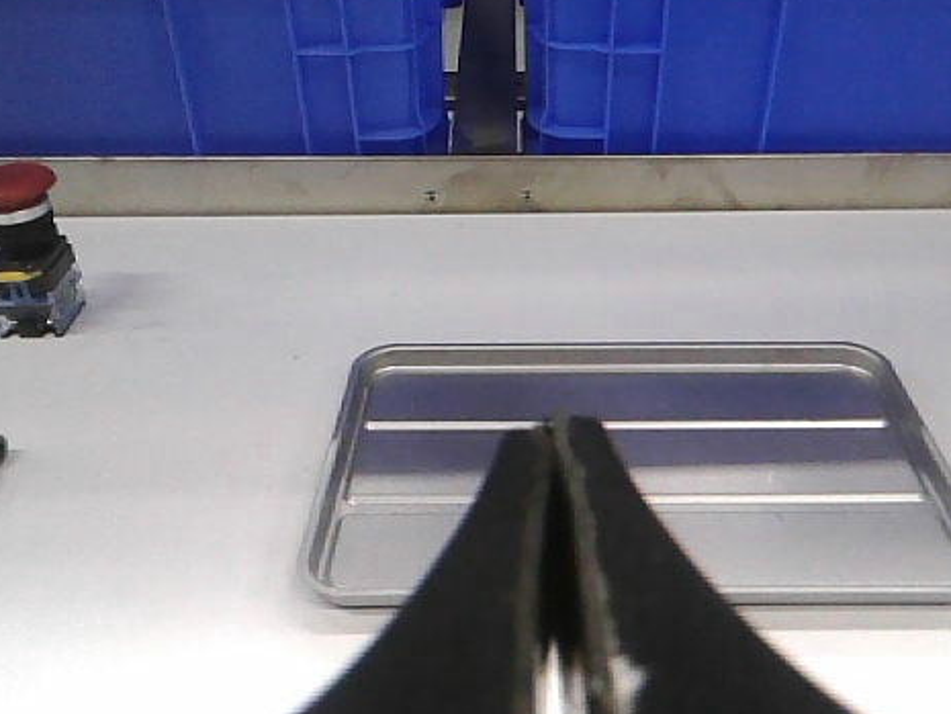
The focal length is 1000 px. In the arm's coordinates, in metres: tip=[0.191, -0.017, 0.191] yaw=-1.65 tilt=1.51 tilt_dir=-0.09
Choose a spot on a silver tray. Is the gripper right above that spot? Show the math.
Silver tray: at (745, 537)
Spot straight below the gripper: below the image
Offset right in the image ≈ 0.073 m
Offset up in the image ≈ 0.191 m
Image right, in the arm's axes = (cos(yaw), sin(yaw)) = (cos(-1.65), sin(-1.65)) = (-0.079, -0.997)
Image up, in the arm's axes = (-sin(yaw), cos(yaw)) = (0.997, -0.079)
Move = offset right × image right + offset up × image up = 0.073 × (-0.079, -0.997) + 0.191 × (0.997, -0.079) = (0.185, -0.088) m
Goal = tip + move = (0.191, -0.017) + (0.185, -0.088) = (0.376, -0.105) m
Length of the move = √(0.185² + (-0.088)²) = 0.205 m
Lined up (within 0.02 m)? 0.205 ≥ 0.02, so no
